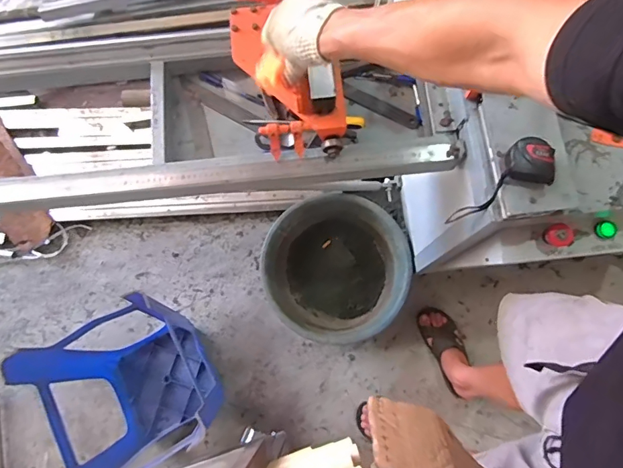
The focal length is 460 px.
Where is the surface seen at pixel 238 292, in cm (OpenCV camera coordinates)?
(-21.7, 17.2, 137.4)

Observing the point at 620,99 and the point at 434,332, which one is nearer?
the point at 620,99

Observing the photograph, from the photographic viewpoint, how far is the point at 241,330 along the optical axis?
4.464 ft

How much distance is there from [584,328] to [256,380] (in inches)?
36.52

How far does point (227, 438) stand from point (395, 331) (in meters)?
0.558

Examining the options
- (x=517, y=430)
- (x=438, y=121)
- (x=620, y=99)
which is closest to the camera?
(x=620, y=99)

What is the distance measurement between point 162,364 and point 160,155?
758 mm

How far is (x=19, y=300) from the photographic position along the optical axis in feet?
4.518

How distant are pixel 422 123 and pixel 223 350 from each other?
0.876 metres

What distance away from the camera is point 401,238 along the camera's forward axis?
4.151ft

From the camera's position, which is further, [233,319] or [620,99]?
[233,319]

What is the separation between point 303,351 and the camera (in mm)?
1350

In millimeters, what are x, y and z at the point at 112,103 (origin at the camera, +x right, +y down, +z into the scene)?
(-637, -420, 1464)

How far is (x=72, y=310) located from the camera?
138.0 cm

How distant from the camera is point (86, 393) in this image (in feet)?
4.506

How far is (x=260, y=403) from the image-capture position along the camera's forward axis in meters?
1.332

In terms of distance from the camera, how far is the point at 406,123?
0.860m

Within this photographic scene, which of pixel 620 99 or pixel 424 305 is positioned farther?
pixel 424 305

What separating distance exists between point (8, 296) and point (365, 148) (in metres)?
1.190

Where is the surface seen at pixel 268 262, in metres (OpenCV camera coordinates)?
(-0.117, 0.077, 1.255)

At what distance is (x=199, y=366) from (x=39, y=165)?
2.652 ft

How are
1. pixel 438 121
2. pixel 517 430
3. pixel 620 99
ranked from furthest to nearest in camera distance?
pixel 517 430
pixel 438 121
pixel 620 99

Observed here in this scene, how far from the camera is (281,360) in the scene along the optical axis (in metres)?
1.352
